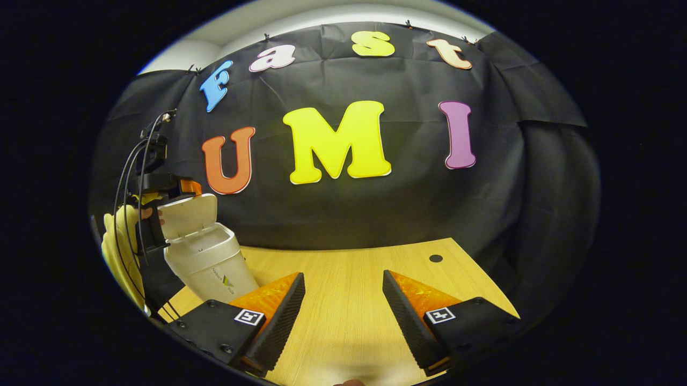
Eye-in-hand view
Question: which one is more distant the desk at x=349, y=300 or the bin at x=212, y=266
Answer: The desk

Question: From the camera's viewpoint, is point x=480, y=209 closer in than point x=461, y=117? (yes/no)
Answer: No

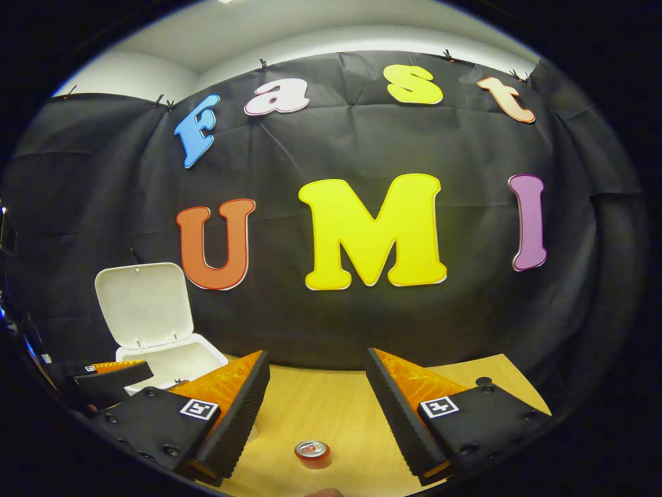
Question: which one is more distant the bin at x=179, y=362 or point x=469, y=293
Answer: Point x=469, y=293

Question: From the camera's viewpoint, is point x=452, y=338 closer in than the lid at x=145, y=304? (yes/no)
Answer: No

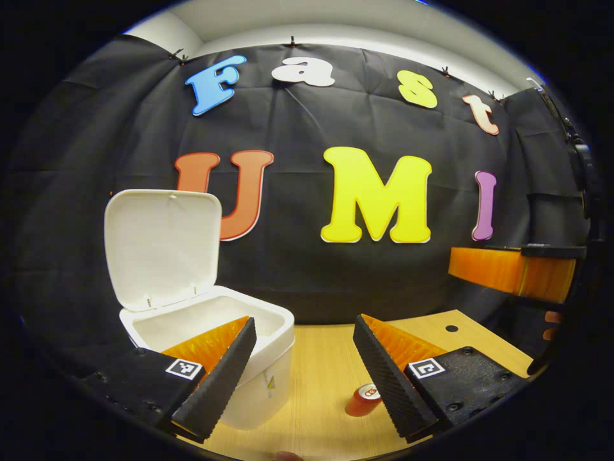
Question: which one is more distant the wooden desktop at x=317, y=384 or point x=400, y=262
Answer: Point x=400, y=262

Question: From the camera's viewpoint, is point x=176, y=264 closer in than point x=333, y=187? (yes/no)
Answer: Yes

